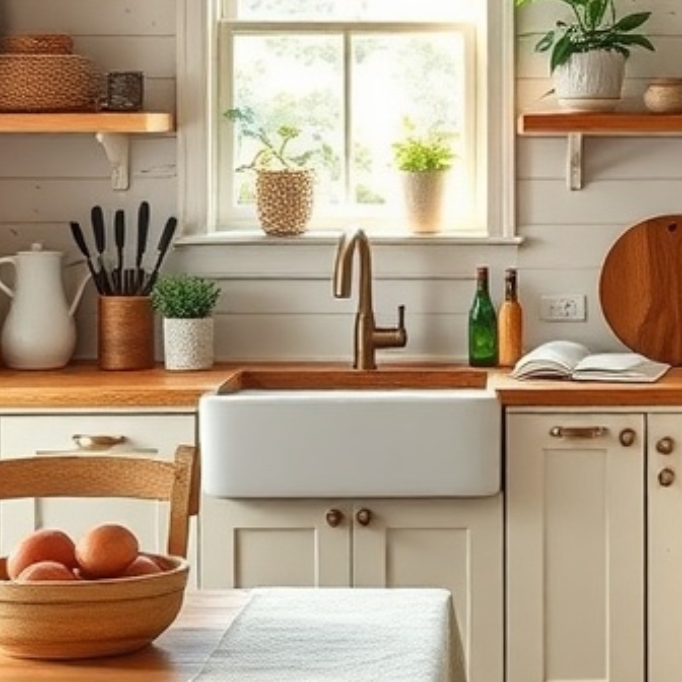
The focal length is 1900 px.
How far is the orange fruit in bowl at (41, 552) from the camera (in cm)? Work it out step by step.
Endpoints: (7, 560), (76, 551)
True size: about 8.8 cm
Size in pixels = sqrt((76 - 7)^2 + (560 - 551)^2) = 70 px
Distance = focal length * true size / size in pixels = 1900 * 8.8 / 70 = 238.9 cm
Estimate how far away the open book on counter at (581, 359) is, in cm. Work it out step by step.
Endpoints: (517, 362), (668, 366)
True size: about 36.3 cm
Size in pixels = sqrt((668 - 517)^2 + (366 - 362)^2) = 151 px
Distance = focal length * true size / size in pixels = 1900 * 36.3 / 151 = 456.8 cm
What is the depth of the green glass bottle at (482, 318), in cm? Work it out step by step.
Endpoints: (483, 267), (482, 369)
True size: about 26.0 cm
Size in pixels = sqrt((483 - 482)^2 + (369 - 267)^2) = 102 px
Distance = focal length * true size / size in pixels = 1900 * 26.0 / 102 = 484.3 cm
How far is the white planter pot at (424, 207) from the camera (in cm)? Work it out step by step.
Endpoints: (424, 170), (424, 236)
True size: about 16.9 cm
Size in pixels = 236 - 170 = 66 px
Distance = focal length * true size / size in pixels = 1900 * 16.9 / 66 = 486.5 cm
